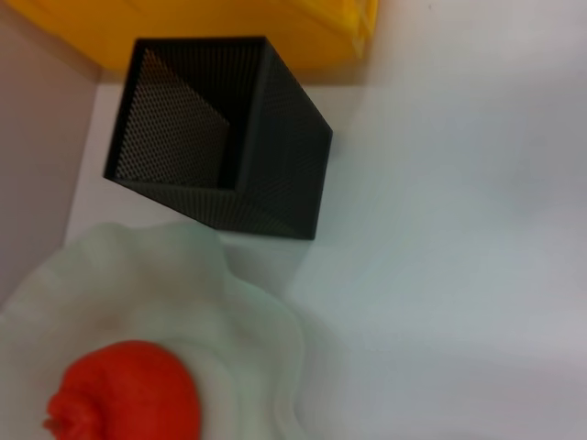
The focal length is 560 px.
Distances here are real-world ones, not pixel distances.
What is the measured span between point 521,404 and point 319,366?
105 mm

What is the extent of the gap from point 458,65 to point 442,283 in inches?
5.05

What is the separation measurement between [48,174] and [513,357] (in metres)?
0.313

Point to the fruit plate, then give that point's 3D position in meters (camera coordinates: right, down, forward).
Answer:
[234,335], at (-0.031, 0.068, 0.333)

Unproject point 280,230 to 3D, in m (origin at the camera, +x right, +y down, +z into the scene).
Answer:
(-0.004, 0.005, 0.319)

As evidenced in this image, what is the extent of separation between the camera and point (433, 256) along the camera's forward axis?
30.8 cm

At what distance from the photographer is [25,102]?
14.36 inches

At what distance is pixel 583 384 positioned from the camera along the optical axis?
0.270 m

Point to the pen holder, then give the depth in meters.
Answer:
(220, 174), 0.363 meters

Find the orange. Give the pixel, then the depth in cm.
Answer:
(125,401), 29.9 cm

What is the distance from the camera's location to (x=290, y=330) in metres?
0.298

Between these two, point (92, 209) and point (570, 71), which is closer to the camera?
point (570, 71)

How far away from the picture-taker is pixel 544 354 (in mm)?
279

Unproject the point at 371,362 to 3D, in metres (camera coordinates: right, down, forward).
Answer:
(0.046, 0.077, 0.308)

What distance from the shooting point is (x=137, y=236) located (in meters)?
0.320

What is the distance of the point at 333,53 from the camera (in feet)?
1.052

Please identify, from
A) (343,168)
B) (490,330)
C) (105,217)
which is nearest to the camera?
(490,330)

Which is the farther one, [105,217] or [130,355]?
[105,217]

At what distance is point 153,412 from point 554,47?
0.296 m

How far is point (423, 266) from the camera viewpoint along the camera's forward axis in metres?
0.309
